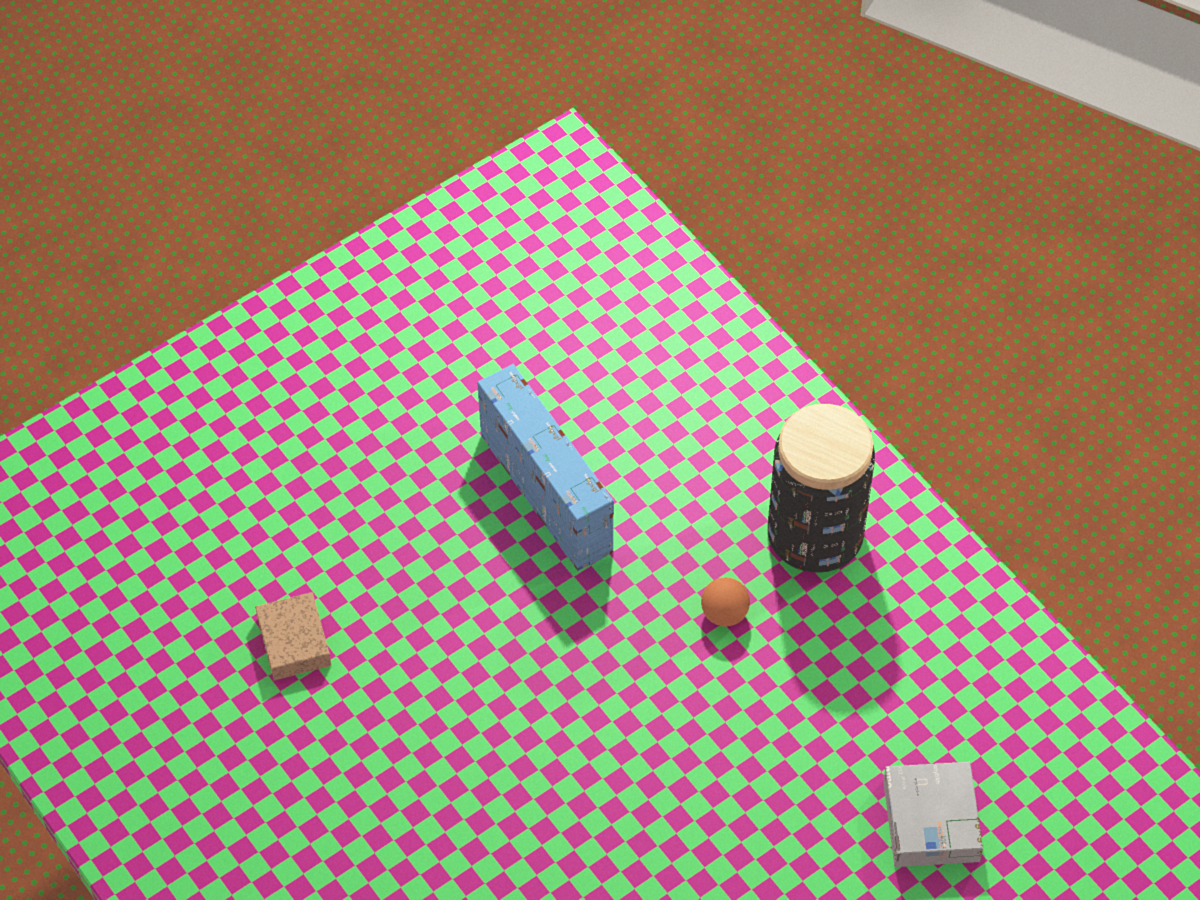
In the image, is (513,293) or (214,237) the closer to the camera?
(513,293)

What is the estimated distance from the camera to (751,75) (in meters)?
3.742

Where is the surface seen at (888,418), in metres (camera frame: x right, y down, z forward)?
(0.349, -0.038, 3.451)

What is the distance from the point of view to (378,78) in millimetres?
3741

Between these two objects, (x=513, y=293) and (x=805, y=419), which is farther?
(x=513, y=293)

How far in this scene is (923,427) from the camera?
3444mm

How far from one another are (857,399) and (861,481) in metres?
1.051

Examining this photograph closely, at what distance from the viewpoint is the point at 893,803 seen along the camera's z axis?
2.378 meters

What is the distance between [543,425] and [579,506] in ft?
0.293

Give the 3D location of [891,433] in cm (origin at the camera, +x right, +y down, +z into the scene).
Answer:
(35.1, -2.0, 344.0)

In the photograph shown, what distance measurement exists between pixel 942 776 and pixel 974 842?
2.54 inches

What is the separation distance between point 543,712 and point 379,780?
0.501ft

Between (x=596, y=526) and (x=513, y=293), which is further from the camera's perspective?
(x=513, y=293)

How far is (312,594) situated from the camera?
2.494 metres

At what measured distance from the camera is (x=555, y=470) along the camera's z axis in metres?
2.483

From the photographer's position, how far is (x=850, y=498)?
2429 mm

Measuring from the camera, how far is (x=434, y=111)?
3711 mm

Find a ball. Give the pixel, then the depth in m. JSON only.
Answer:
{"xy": [725, 601], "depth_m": 2.468}
